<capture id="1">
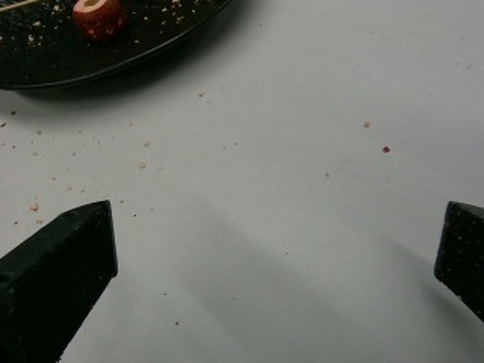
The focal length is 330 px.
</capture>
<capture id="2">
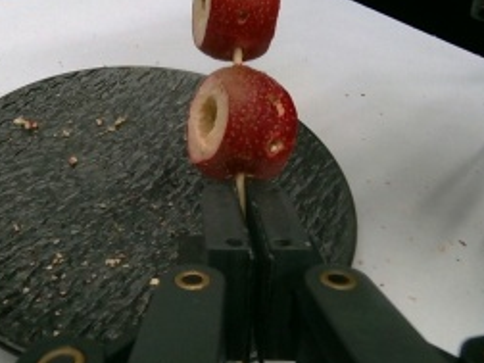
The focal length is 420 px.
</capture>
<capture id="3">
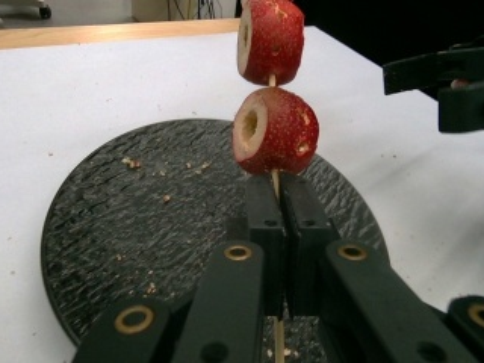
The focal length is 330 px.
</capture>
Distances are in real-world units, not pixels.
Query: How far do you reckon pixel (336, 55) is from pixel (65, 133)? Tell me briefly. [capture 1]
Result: The straight-line distance between pixel (336, 55) and pixel (65, 133) is 0.151m.
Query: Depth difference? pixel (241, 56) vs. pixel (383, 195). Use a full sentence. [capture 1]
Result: The offset in depth of pixel (241, 56) relative to pixel (383, 195) is 0.064m.
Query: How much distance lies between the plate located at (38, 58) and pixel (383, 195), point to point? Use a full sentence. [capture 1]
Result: Measured point to point, the plate located at (38, 58) and pixel (383, 195) are 0.213m apart.
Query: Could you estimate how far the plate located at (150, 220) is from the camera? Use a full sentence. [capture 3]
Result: The camera is separated from the plate located at (150, 220) by 0.207m.
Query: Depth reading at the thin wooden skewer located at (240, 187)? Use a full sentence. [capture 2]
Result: The thin wooden skewer located at (240, 187) has a depth from the camera of 0.103m.
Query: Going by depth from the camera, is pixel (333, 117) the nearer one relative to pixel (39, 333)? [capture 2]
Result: no
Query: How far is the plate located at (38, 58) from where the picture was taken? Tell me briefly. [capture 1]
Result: The plate located at (38, 58) sits 0.204m from the camera.
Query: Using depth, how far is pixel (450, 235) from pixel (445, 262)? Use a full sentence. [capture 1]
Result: The actual distance between pixel (450, 235) and pixel (445, 262) is close to 0.008m.
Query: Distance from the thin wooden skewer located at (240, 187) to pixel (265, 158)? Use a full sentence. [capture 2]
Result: The actual distance between pixel (265, 158) and the thin wooden skewer located at (240, 187) is close to 0.009m.
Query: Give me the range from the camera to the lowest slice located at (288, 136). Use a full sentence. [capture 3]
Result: Relative to the camera, the lowest slice located at (288, 136) sits at a depth of 0.096m.
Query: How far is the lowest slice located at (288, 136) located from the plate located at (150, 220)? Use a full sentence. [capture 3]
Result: Measured in 3D, the distance from the lowest slice located at (288, 136) to the plate located at (150, 220) is 0.137m.
